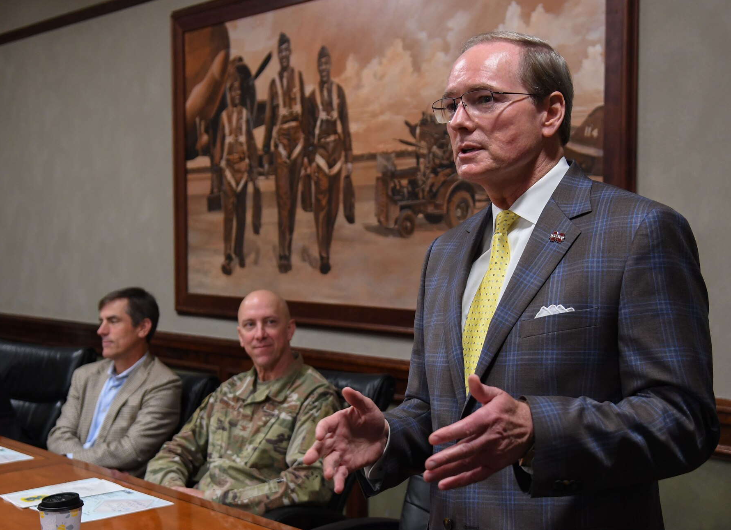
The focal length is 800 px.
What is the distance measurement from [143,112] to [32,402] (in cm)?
191

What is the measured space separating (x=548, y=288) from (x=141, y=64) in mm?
4166

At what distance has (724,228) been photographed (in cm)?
271

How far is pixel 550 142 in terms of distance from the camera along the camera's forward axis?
1.60 metres

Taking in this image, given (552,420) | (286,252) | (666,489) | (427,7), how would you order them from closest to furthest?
(552,420)
(666,489)
(427,7)
(286,252)

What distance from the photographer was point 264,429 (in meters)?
3.00

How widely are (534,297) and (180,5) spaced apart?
12.7 ft

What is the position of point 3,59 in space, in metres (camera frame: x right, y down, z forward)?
(-2.76, -1.57, 6.13)

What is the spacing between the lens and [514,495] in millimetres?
1413

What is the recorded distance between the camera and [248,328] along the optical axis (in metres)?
3.22

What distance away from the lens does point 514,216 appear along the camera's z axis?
160 cm

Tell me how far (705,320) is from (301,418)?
189 cm

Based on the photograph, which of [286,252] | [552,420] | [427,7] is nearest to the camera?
[552,420]

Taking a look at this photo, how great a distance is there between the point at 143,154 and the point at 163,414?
2123 mm

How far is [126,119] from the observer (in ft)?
16.8

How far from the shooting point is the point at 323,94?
12.9ft

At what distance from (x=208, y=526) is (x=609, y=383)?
1115 mm

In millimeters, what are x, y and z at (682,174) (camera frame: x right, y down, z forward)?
(1114, -316, 2810)

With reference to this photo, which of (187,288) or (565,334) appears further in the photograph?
(187,288)

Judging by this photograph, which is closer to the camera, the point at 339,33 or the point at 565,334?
the point at 565,334

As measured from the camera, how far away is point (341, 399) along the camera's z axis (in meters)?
3.18

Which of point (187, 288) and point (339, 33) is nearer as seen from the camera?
point (339, 33)

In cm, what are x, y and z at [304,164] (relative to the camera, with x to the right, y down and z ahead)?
(-30, -50, 402)
